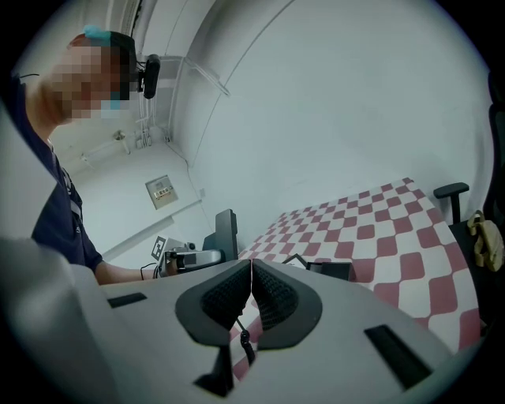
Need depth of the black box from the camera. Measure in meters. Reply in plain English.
Relative to the camera, the black box sits at a depth of 0.196 m.
